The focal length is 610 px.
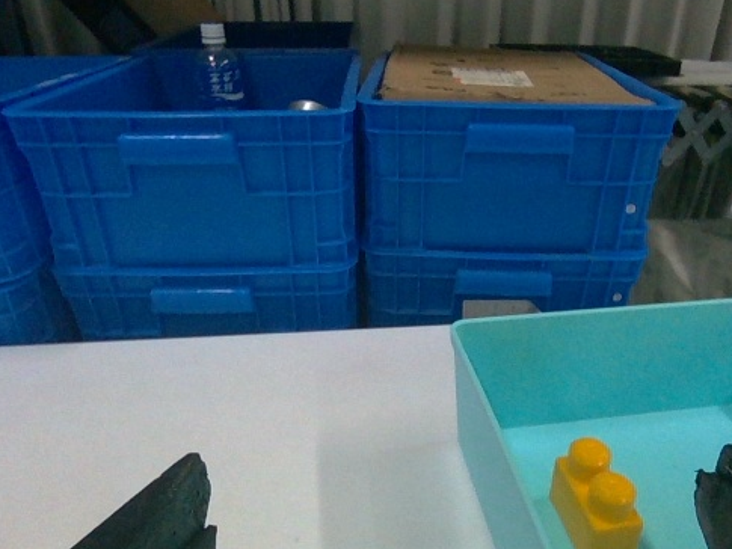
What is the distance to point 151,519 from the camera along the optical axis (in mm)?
82

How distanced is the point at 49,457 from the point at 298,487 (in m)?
0.198

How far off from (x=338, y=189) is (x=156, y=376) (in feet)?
0.806

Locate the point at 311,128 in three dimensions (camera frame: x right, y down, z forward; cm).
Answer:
(-4.9, -13.2, 57.9)

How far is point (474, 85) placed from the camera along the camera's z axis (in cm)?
73.2

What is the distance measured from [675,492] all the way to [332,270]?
0.380m

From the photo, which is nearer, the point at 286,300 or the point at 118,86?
the point at 286,300

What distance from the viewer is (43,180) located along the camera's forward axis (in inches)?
23.79

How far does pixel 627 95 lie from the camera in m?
0.684

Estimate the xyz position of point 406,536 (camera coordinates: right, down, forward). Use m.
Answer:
(0.026, 0.171, 0.386)

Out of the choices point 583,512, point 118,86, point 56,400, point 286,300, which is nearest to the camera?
point 583,512

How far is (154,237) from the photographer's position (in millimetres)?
630

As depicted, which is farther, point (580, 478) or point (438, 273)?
point (438, 273)

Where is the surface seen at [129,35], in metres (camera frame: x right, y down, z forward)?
(-0.484, -0.489, 1.336)

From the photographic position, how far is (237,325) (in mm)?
671

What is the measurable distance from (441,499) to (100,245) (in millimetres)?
429

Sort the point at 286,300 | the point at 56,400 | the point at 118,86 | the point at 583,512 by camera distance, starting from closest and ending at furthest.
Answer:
the point at 583,512, the point at 56,400, the point at 286,300, the point at 118,86

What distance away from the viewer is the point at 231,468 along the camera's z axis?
1.487ft

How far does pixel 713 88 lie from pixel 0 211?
1638mm

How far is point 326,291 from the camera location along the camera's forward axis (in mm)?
655

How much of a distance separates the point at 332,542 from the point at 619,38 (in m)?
2.023

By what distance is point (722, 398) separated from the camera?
1.582 feet
